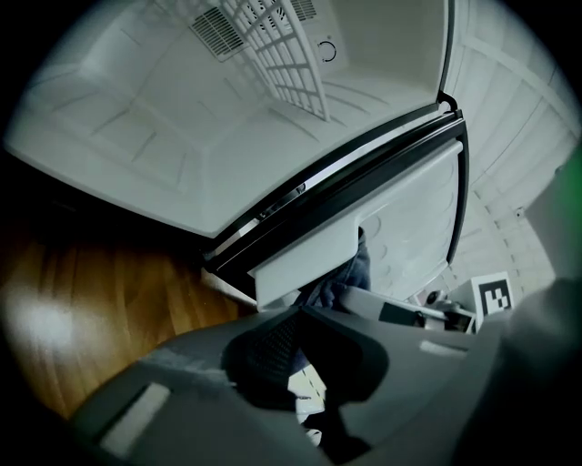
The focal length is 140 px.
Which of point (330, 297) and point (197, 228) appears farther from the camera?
point (197, 228)

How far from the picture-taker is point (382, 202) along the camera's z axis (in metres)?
0.136

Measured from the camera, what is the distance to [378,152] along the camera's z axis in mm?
122

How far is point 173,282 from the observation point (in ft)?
0.421

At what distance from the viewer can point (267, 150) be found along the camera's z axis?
16.5 centimetres

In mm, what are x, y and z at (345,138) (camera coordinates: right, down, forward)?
(56, -113, 134)

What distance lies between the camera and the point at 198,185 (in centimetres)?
19.3

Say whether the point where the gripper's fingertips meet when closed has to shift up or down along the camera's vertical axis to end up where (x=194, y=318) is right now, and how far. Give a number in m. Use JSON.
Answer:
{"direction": "down", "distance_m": 0.044}

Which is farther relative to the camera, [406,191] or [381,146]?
[406,191]

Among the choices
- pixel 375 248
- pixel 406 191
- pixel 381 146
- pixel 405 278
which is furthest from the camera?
pixel 405 278

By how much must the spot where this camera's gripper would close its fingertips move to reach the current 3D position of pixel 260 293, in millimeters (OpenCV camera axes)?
(-48, 11, 36)

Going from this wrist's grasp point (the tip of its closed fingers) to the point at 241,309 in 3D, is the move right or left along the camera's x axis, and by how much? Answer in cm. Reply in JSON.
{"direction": "left", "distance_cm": 10.0}

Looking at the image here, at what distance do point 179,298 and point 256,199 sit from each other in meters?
0.152

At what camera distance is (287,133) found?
16.0cm

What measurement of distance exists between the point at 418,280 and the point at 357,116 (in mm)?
404

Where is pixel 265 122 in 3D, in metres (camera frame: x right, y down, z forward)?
(-0.050, -0.191, 0.187)

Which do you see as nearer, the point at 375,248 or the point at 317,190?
the point at 317,190

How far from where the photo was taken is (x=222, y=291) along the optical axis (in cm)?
19.3

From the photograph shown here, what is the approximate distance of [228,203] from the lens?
16.9 cm

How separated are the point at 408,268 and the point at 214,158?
45.7 centimetres

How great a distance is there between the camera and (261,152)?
0.552 ft

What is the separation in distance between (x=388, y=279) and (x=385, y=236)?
134 mm

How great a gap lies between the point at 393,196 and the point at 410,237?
0.119 m

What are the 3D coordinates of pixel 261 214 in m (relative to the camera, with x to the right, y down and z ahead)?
(-0.045, -0.029, 0.173)

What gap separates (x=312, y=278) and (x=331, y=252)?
0.101ft

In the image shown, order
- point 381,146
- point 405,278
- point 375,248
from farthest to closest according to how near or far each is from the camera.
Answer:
point 405,278 > point 375,248 > point 381,146

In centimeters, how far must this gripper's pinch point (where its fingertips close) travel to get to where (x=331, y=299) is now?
3.4
